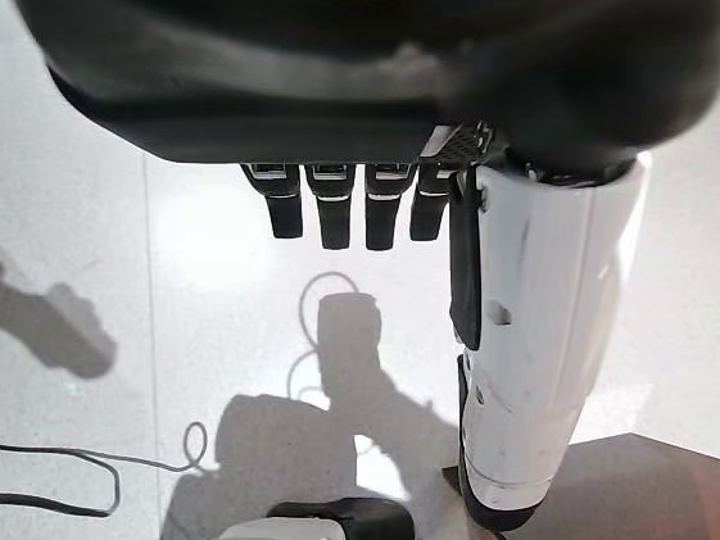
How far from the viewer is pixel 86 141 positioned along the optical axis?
68.4 centimetres

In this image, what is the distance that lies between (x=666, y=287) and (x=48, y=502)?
89.1cm

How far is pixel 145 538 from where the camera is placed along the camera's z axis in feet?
1.621

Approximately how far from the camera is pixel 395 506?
51.2 cm

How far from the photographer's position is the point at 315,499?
514mm

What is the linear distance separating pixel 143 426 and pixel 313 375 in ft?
0.744

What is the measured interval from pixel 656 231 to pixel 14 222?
99.1 cm

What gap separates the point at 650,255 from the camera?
25.28 inches

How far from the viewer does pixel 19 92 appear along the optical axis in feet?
2.339

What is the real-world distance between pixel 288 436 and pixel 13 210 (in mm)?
542

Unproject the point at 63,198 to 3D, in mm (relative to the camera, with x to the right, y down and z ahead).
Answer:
(-458, -111, 647)

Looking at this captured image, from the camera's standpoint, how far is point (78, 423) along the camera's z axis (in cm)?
53.6

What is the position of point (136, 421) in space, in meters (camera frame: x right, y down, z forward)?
(-0.289, 0.197, 0.539)

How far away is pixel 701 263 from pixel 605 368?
24.5 centimetres

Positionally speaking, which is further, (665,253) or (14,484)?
(665,253)

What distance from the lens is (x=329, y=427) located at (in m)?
0.544

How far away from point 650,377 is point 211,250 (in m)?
0.656

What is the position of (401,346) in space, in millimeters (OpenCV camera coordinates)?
(58, 109, 584)

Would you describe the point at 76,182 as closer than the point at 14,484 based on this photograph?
No

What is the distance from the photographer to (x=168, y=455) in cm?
52.6
